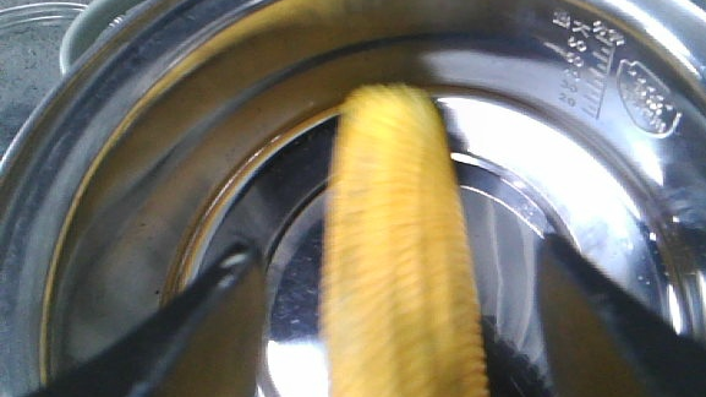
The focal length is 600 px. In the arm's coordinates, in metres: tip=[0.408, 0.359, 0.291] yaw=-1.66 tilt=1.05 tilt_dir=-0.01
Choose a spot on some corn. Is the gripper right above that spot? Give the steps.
Corn: at (400, 326)
Spot straight below the gripper: (435, 373)
Error right in the image: about -0.009 m
Error up in the image: about 0.012 m
Image right, in the arm's axes = (cos(yaw), sin(yaw)) = (cos(-1.66), sin(-1.66)) = (-0.089, -0.996)
Image up, in the arm's axes = (-sin(yaw), cos(yaw)) = (0.996, -0.089)
Move = error right * image right + error up * image up = -0.009 * (-0.089, -0.996) + 0.012 * (0.996, -0.089) = (0.013, 0.008) m
New position = tip + move = (0.408, 0.359) + (0.013, 0.008) = (0.421, 0.367) m
Length of the move = sqrt(0.013^2 + 0.008^2) = 0.015 m
Lined up (within 0.02 m)? 0.015 < 0.02, so yes
